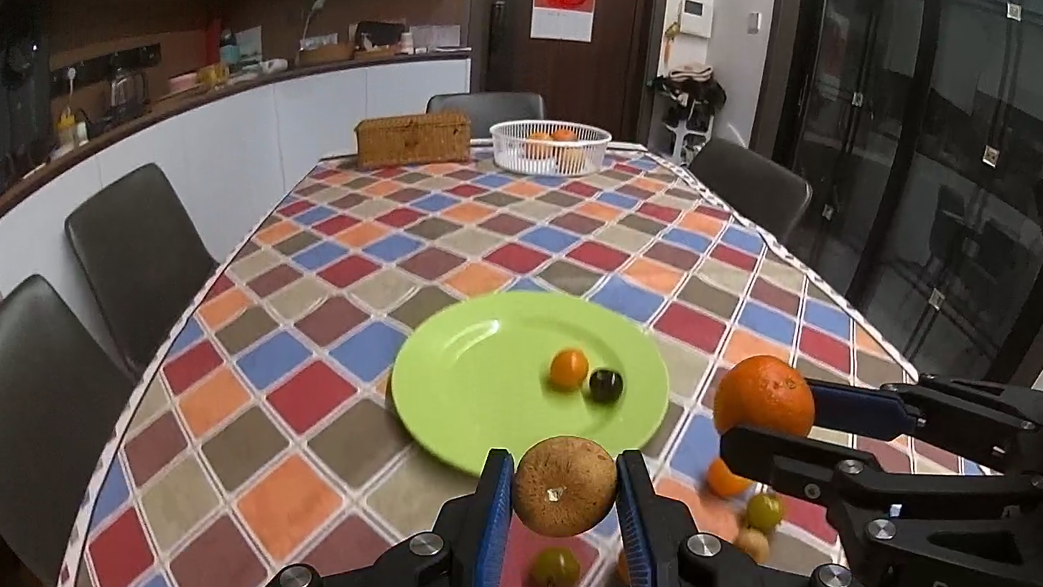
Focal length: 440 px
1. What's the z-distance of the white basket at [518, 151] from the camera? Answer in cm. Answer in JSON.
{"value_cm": 80.7}
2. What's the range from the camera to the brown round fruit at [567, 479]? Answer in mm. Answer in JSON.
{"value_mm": 102}
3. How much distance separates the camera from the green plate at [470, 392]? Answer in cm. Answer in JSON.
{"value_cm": 34.1}
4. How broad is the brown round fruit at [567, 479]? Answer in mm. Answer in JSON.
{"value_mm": 25}
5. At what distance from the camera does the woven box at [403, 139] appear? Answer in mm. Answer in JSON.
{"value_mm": 818}
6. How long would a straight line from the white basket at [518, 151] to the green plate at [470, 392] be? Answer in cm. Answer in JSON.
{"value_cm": 63.0}
